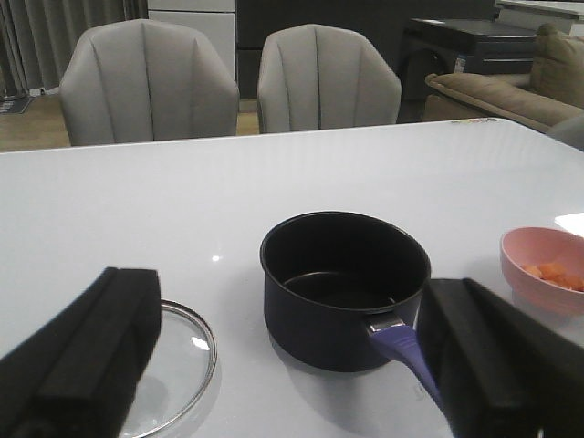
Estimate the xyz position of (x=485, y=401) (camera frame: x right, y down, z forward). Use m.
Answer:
(0.032, 0.034, 0.075)

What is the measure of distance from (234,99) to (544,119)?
1.039 metres

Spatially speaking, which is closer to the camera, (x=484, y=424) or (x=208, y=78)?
(x=484, y=424)

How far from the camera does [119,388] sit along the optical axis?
0.082 meters

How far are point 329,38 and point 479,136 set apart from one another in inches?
25.11

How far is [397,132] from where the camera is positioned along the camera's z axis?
1.038 metres

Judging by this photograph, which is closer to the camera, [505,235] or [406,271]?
[406,271]

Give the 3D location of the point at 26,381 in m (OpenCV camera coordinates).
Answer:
(-0.042, 0.029, 0.071)

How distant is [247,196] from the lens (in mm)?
739

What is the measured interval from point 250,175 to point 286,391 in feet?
1.500

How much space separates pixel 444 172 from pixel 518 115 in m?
0.928

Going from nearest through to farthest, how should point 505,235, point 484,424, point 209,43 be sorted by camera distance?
point 484,424
point 505,235
point 209,43

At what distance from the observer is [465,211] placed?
72.6 centimetres

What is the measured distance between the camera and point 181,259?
57.8 cm

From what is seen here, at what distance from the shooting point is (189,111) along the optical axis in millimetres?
1364

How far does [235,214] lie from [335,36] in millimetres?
971

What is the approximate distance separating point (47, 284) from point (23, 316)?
53mm

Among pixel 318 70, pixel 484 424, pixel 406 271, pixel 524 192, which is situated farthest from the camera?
pixel 318 70

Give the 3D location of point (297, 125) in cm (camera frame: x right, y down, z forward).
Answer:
(1.6, -23.9, 145.9)

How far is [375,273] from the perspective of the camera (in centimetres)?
52.7

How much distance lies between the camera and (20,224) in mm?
636

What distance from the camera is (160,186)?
0.754m

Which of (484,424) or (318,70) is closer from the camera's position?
(484,424)
